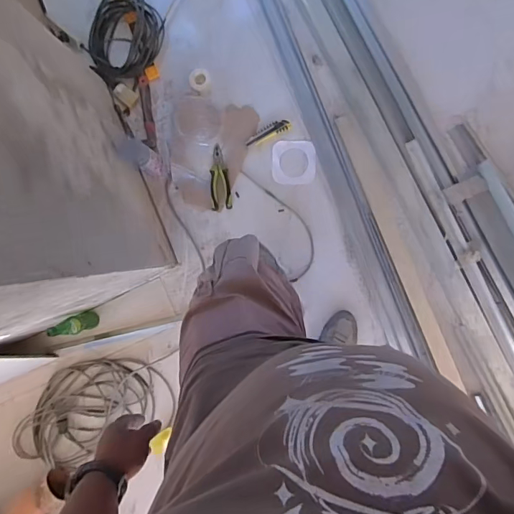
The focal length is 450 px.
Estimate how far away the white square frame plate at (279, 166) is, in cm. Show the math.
Edge pixels: (271, 162), (316, 162)
Real span: about 13.6 cm
Span in pixels = 316 - 271 = 45 px
Depth = focal length * real span / span in pixels = 450 * 13.6 / 45 = 136.0 cm
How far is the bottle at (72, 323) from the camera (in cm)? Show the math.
Edge pixels: (47, 335), (99, 316)
Real span: about 16.1 cm
Span in pixels = sqrt((99 - 47)^2 + (335 - 316)^2) = 55 px
Depth = focal length * real span / span in pixels = 450 * 16.1 / 55 = 131.7 cm
